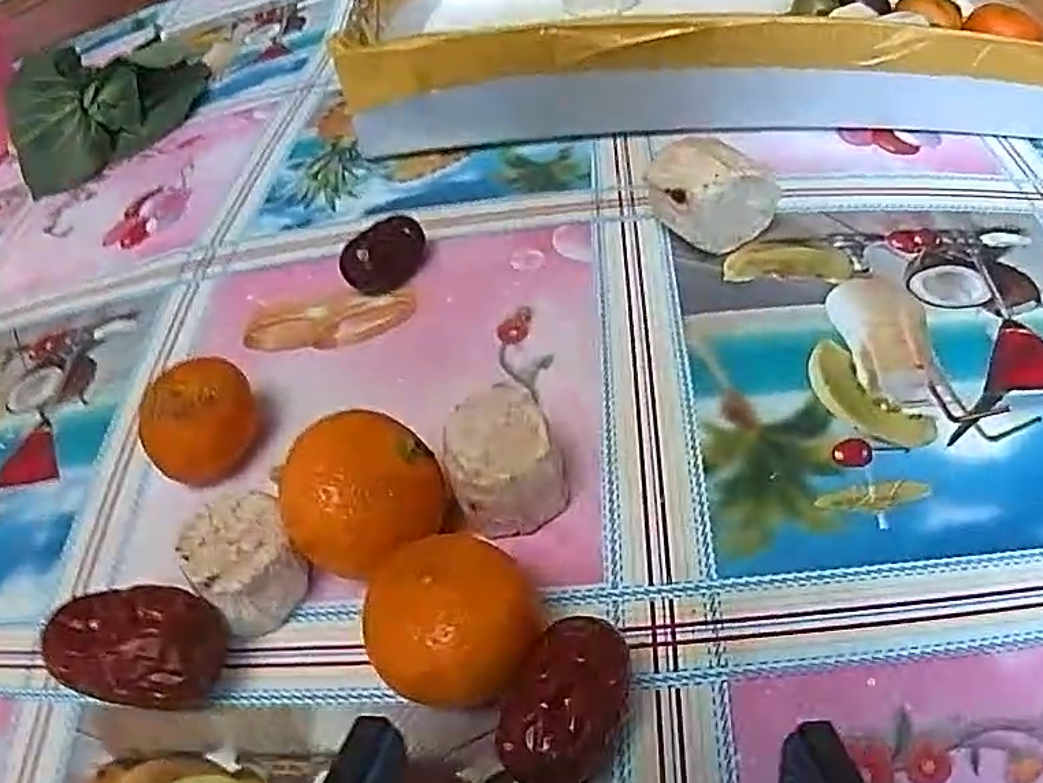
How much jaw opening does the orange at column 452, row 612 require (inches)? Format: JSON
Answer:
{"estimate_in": 1.3}
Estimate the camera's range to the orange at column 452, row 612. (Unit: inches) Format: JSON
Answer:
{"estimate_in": 5.7}
